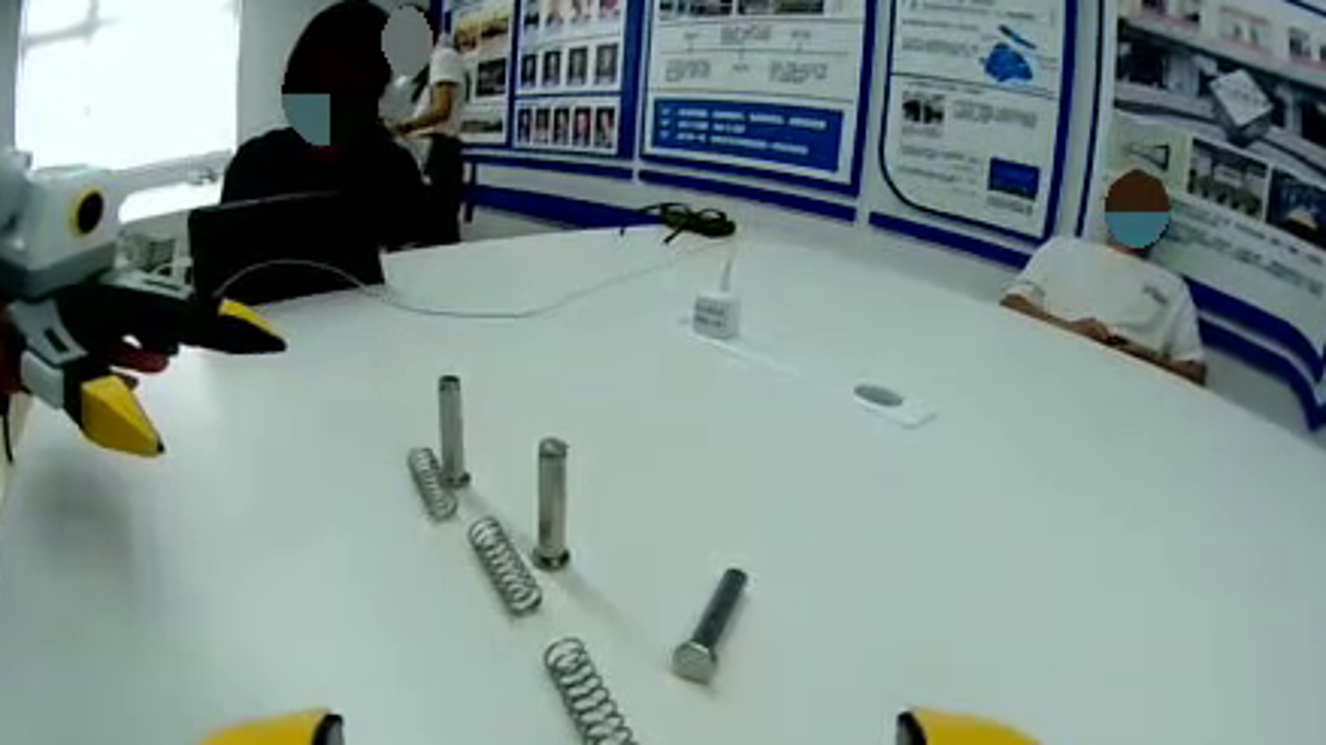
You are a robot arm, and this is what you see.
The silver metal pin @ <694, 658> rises 1.8 cm from the tabletop.
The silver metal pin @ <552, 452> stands 5.7 cm high.
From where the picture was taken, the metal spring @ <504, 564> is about 26.2 cm away.
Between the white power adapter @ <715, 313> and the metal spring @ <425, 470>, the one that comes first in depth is the metal spring.
